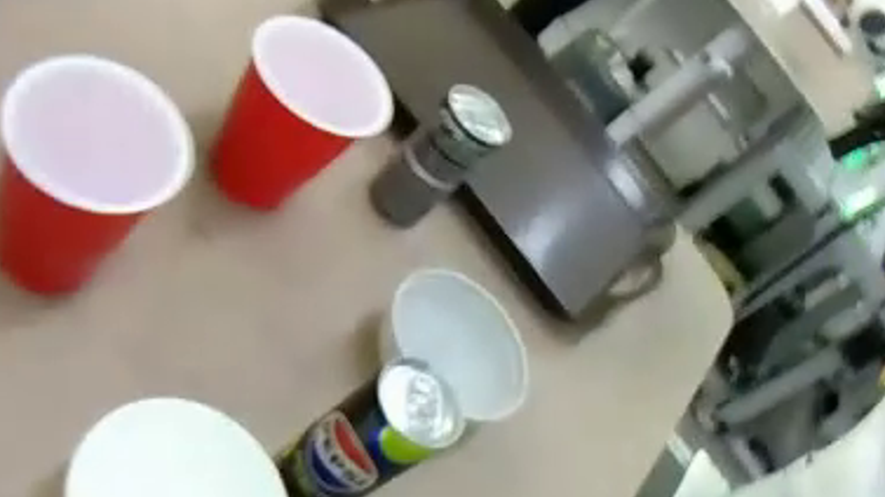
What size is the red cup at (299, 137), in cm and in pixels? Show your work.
True size ≈ 12.4 cm
Opposite edges: (274, 207), (337, 33)
Size in the image = sqrt((337 - 274)^2 + (207 - 33)^2) = 185 px
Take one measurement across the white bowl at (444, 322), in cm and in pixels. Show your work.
True size ≈ 11.3 cm
Opposite edges: (395, 295), (527, 393)
Size in the image = sqrt((527 - 395)^2 + (393 - 295)^2) = 164 px
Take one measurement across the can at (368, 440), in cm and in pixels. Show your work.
True size ≈ 4.8 cm
Opposite edges: (343, 398), (391, 479)
Size in the image = sqrt((391 - 343)^2 + (479 - 398)^2) = 94 px
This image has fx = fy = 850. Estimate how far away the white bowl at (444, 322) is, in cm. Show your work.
Depth = focal length * true size / size in the image = 850 * 11.3 / 164 = 58.6 cm
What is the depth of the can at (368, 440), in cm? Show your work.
Depth = focal length * true size / size in the image = 850 * 4.8 / 94 = 43.4 cm
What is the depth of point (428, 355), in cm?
60.9
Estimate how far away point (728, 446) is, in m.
2.596
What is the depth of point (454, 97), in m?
0.574
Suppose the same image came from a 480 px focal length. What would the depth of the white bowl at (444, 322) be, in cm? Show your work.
Depth = focal length * true size / size in the image = 480 * 11.3 / 164 = 33.1 cm
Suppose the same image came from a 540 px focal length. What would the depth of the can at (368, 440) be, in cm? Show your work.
Depth = focal length * true size / size in the image = 540 * 4.8 / 94 = 27.6 cm
